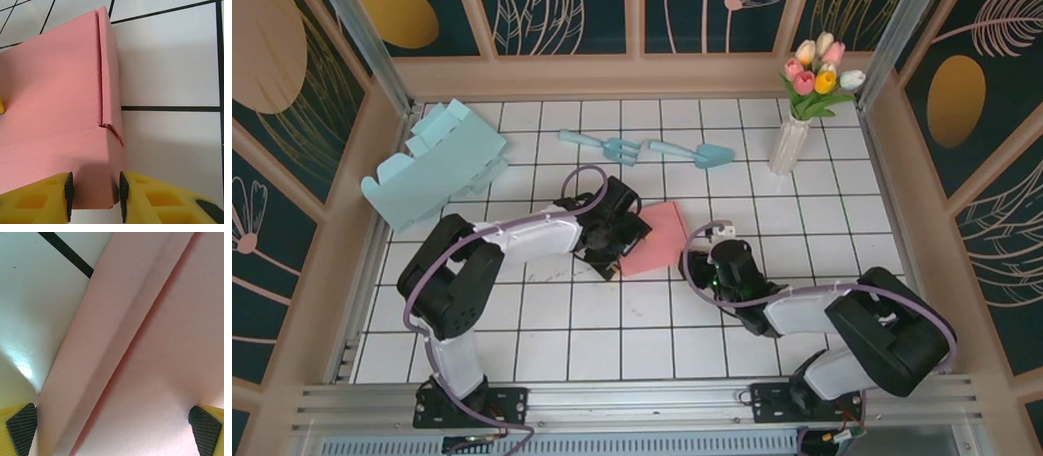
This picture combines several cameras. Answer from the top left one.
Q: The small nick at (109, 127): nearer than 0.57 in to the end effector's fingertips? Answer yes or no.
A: no
